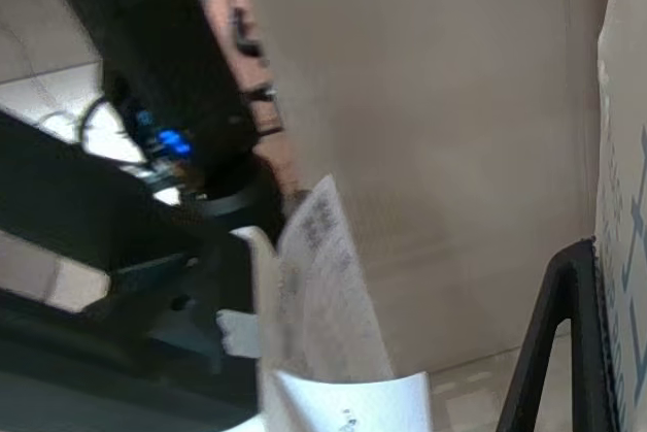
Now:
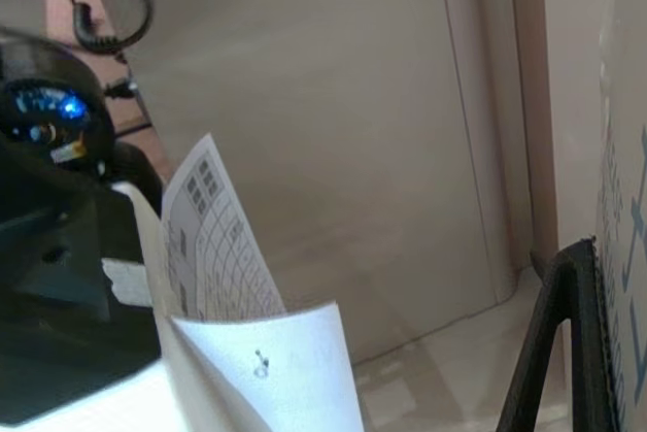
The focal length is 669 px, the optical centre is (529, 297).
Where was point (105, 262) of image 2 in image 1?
[222, 313]
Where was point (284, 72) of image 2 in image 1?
[408, 90]
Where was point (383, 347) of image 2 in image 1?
[474, 355]
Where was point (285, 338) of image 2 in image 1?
[373, 399]
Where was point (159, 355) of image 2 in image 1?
[259, 409]
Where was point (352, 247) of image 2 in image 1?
[453, 258]
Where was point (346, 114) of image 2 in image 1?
[461, 132]
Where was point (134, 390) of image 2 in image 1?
out of view
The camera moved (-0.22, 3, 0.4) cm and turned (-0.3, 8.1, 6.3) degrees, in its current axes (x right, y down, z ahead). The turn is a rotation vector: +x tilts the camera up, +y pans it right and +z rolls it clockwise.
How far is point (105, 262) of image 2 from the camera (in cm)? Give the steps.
In image 1: (222, 313)
Lens distortion: small
With the camera's turn undone = (222, 313) rotated by (0.3, -8.1, -6.3) degrees = (103, 352)
Parallax in y = 352 - 262 = 90 px
Pixels from centre = 352 - 297 = 55 px
Depth = (focal length · move down - pixels from centre · move ahead) / parallax = (669 · 3 - 55 · 0.4) / 90 = (2007 - 22) / 90 = 1985 / 90 = 22.1 cm
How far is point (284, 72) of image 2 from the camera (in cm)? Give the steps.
In image 1: (408, 90)
Lens distortion: small
With the camera's turn undone = (408, 90) rotated by (0.3, -8.1, -6.3) degrees = (283, 98)
Parallax in y = 98 - 72 = 26 px
Pixels from centre = 98 - 297 = -199 px
Depth = (focal length · move down - pixels from centre · move ahead) / parallax = (669 · 3 - (-199) · 0.4) / 26 = (2007 - (-79.6)) / 26 = 2086.6 / 26 = 80.3 cm
